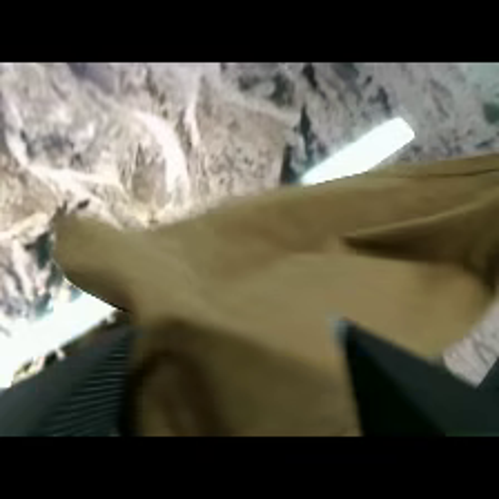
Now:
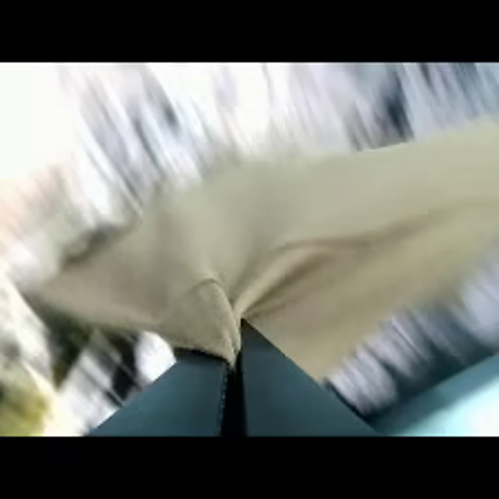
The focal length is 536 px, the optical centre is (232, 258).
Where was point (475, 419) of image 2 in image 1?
out of view
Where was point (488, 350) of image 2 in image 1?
out of view
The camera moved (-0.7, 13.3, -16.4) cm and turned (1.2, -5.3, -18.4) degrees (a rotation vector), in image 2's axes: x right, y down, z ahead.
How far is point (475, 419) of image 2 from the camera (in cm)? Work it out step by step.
Same point in image 1: out of view, so can't triangulate
Depth: about 72.5 cm
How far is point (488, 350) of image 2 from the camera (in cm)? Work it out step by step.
Same point in image 1: out of view, so can't triangulate
Depth: about 78.2 cm
